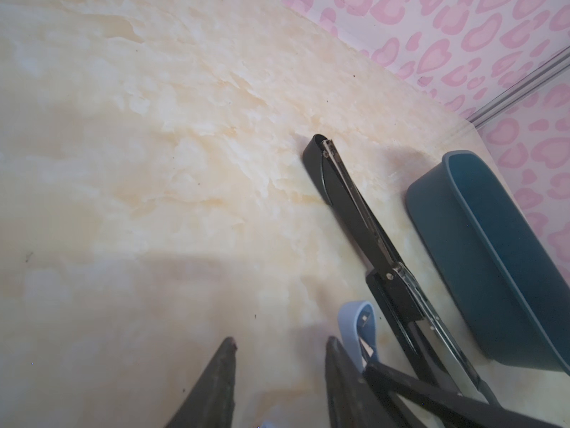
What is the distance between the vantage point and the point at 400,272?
218 mm

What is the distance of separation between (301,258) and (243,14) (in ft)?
1.026

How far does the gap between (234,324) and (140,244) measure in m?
0.075

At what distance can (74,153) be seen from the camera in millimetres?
147

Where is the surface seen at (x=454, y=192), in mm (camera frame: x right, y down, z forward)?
(181, -22, 260)

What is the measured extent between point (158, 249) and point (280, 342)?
0.328 feet

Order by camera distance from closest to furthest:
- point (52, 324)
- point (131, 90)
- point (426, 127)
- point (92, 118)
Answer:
point (52, 324) < point (92, 118) < point (131, 90) < point (426, 127)

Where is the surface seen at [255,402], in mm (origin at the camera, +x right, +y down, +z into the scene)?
(-18, 105, 143)

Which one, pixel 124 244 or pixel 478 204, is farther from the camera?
pixel 478 204

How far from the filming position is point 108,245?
136mm

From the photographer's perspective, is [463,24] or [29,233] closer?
[29,233]

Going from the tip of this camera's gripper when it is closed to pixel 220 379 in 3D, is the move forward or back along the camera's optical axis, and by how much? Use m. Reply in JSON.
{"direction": "back", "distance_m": 0.023}

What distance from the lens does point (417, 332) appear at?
0.213 meters

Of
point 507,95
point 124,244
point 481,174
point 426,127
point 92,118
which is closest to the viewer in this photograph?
point 124,244

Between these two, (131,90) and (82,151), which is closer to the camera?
(82,151)

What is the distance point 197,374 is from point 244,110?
213 millimetres

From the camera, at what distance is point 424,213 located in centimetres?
29.7

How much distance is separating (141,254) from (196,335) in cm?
5.6

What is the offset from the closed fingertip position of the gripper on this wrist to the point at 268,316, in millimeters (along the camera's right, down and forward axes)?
(-9, 17, 74)

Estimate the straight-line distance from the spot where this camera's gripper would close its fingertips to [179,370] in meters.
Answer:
0.072

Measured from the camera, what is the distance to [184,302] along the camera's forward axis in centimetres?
14.5

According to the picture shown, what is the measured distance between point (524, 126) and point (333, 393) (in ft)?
2.942

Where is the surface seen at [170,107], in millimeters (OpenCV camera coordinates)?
(-96, -83, 198)

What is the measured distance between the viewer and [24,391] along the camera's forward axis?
0.100 m

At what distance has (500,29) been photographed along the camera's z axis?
0.524 meters

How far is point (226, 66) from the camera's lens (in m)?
0.256

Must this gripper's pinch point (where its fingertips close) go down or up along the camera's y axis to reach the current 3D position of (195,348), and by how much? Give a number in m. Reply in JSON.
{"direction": "down", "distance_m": 0.023}
